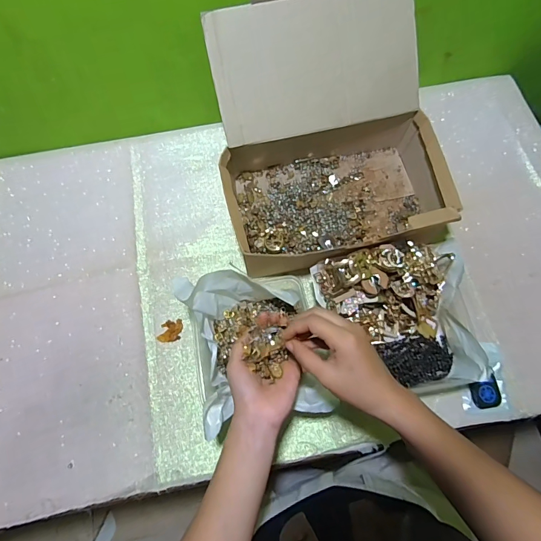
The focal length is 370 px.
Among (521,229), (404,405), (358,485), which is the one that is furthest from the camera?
(521,229)

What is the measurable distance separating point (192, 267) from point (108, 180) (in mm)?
244

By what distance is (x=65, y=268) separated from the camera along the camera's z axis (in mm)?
620

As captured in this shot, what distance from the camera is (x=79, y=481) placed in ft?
1.689

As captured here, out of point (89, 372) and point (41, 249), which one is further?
point (41, 249)

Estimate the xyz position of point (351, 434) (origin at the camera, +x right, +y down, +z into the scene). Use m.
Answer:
(0.114, 0.228, 0.533)

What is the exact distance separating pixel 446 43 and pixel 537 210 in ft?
1.093

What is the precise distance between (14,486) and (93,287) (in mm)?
284

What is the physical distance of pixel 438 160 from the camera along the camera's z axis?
21.80 inches

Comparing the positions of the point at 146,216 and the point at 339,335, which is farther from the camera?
the point at 146,216

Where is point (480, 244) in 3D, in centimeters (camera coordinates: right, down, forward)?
(34.5, -4.5, 60.7)

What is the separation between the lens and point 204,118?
691 millimetres

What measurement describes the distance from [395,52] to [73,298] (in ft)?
2.100

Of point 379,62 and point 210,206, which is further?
point 210,206

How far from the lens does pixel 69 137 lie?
2.198 ft

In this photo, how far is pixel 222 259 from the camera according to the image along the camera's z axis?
2.027 feet

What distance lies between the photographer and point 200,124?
0.701 metres

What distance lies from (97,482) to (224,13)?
0.676 m

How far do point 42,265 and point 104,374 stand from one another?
225 millimetres

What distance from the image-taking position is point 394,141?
0.658m

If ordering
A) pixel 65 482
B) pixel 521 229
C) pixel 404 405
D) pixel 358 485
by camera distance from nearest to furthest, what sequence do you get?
pixel 404 405 → pixel 358 485 → pixel 65 482 → pixel 521 229

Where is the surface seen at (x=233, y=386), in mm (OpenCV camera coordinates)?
(-41, 127, 415)

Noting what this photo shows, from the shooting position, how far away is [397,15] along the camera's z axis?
0.515 m
